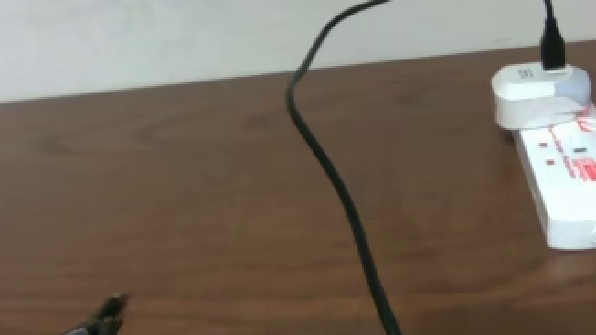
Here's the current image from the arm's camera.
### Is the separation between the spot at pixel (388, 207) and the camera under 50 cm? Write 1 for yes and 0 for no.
1

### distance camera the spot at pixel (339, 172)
Roughly 45.0 cm.

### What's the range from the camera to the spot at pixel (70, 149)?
57.1 cm or so.

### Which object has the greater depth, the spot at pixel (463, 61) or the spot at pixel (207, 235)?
The spot at pixel (463, 61) lies farther out.

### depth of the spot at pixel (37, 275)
Roughly 42.1 cm from the viewpoint.

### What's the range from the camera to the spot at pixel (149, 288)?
I'd estimate 38.4 cm.

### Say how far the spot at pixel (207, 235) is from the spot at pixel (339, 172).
Best guess: 10.5 cm.

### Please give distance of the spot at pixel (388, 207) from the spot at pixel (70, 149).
Around 31.4 cm, point to point.

